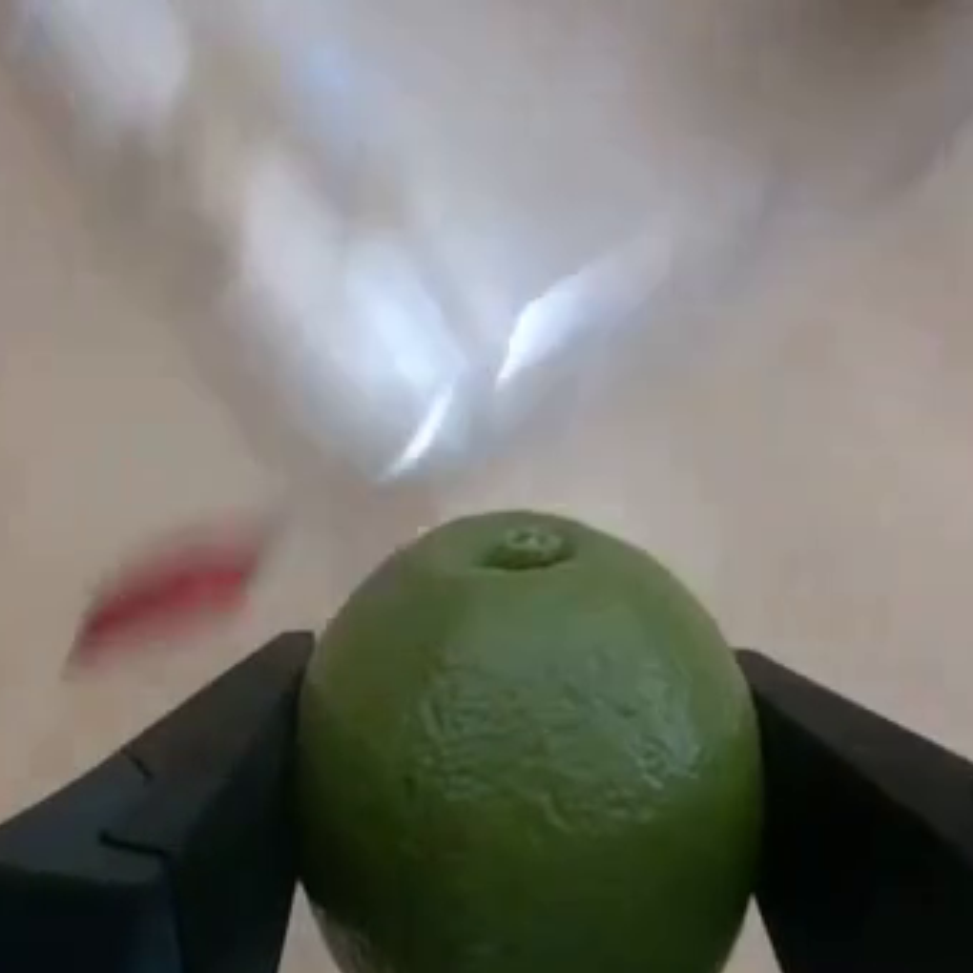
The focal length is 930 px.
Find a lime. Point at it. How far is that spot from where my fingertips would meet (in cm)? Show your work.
Where the fingertips would meet: pixel (535, 679), depth ≈ 10.9 cm
Lime: pixel (527, 762), depth ≈ 7.6 cm
Ahead = object depth − fingertip depth = 7.6 − 10.9 = -3.3 cm
Right of the fingertips ≈ -0.4 cm
Down from the fingertips ≈ 0.1 cm
Straight-line distance = √(ahead² + right² + down²) = √((-3.3)² + (-0.4)² + 0.1²) = 3.3 cm
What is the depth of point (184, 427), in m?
0.27
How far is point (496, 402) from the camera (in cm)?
27.3
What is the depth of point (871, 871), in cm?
7.5
